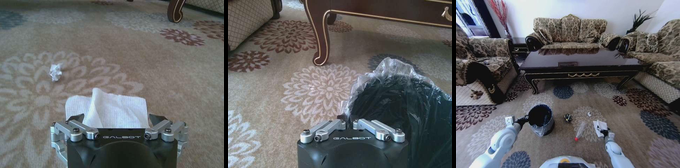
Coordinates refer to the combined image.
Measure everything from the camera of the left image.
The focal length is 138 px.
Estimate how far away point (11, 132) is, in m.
0.22
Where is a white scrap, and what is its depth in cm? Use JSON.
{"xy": [55, 72], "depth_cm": 32.1}
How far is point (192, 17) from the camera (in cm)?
104.2
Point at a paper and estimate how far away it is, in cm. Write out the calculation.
Location: (108, 107)
Edges: (65, 108), (146, 108)
Size in pixels = 146 - 65 = 81 px
Real size ≈ 16.1 cm
Distance = focal length * real size / size in pixels = 138 * 16.1 / 81 = 27.4 cm
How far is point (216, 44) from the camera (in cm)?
62.3
